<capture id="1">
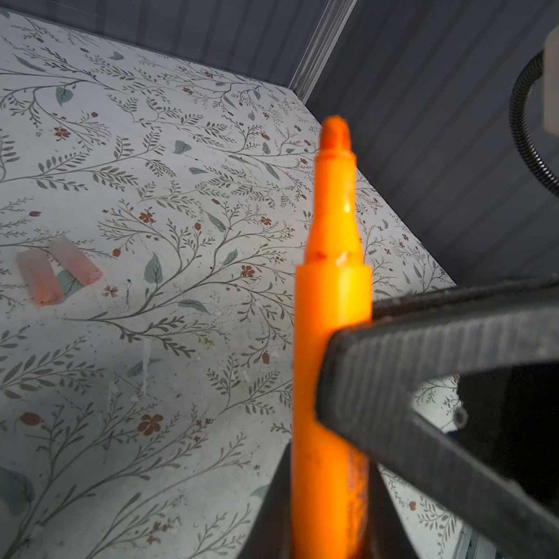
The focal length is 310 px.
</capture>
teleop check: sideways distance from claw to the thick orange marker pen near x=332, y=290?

0.2 cm to the right.

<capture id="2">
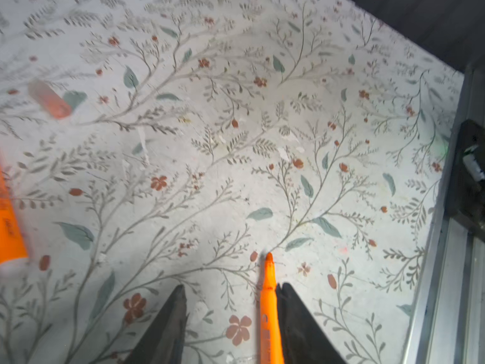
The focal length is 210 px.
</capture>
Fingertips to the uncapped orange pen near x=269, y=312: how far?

~7.5 cm.

